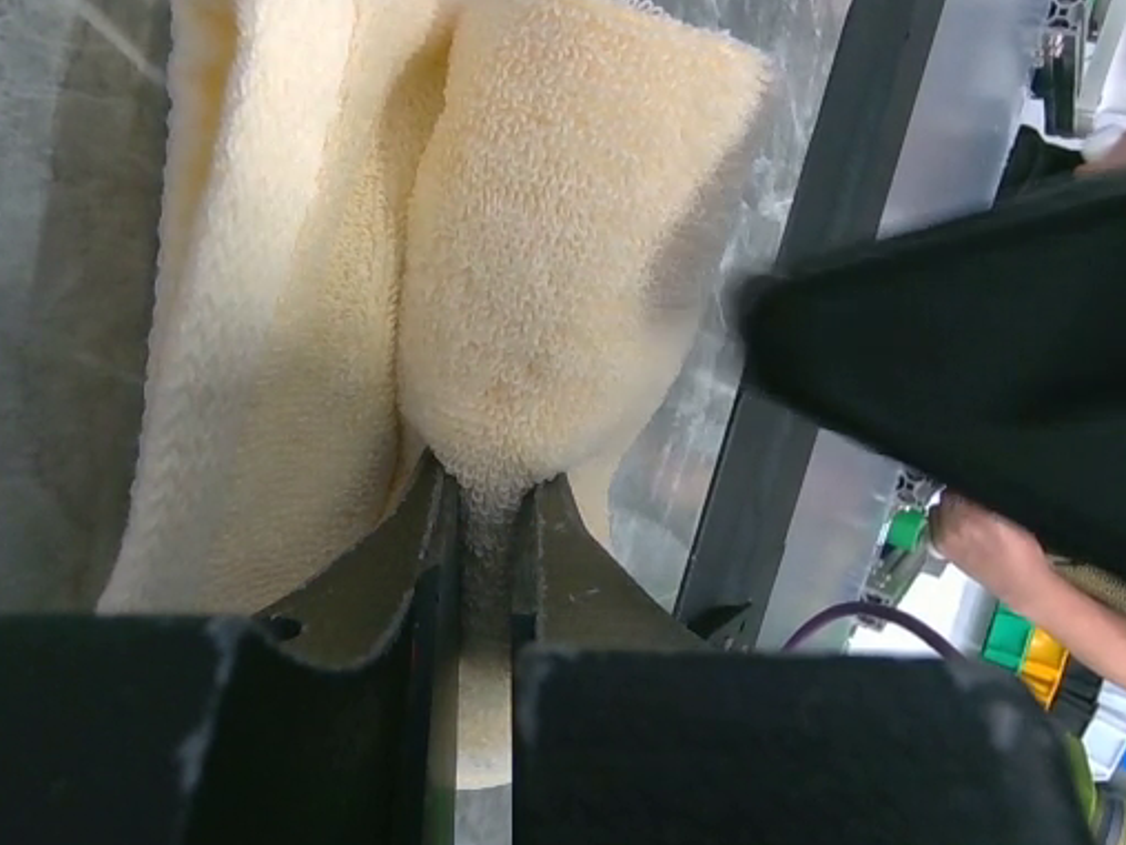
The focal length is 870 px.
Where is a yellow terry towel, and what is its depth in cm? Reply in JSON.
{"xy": [453, 198], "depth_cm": 11.6}
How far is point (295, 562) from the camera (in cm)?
13.0
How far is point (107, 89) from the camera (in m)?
0.099
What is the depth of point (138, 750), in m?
0.031
